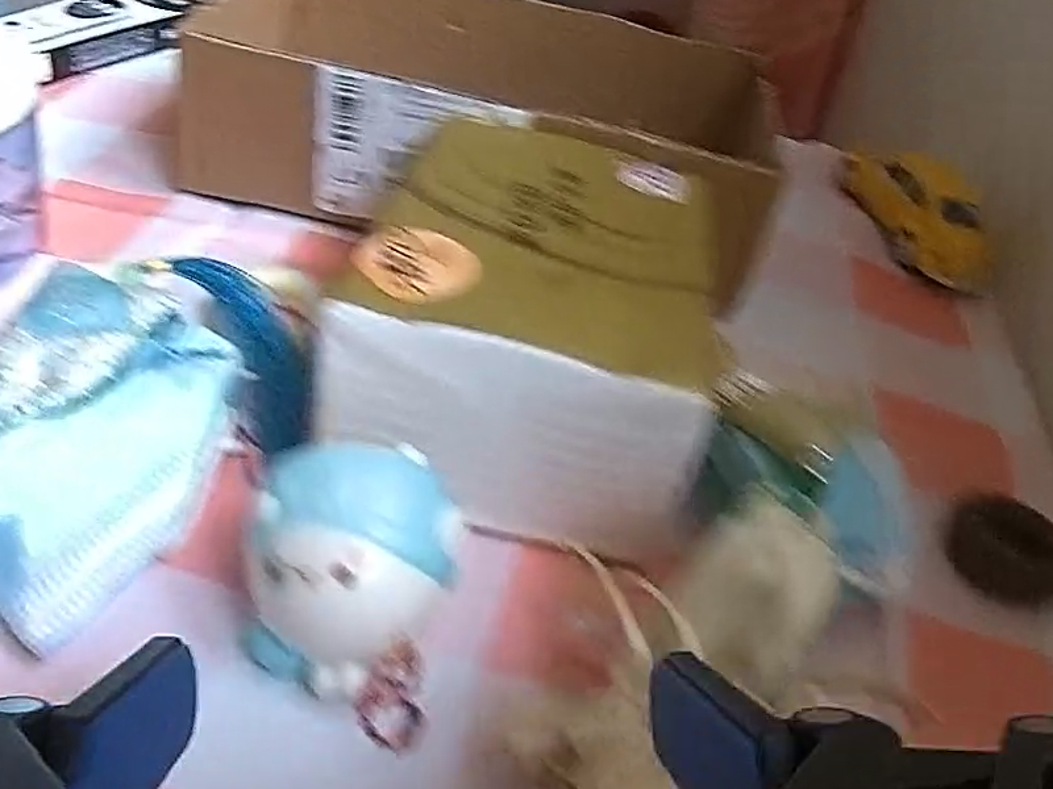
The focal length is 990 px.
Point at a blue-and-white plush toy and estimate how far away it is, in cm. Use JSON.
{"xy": [353, 533], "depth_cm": 19.7}
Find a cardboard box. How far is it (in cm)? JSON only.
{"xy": [324, 70], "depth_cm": 32.8}
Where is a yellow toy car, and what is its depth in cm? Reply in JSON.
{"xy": [923, 207], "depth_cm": 41.5}
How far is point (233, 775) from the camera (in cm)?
19.4
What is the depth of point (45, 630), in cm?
20.5
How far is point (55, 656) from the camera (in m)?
0.210
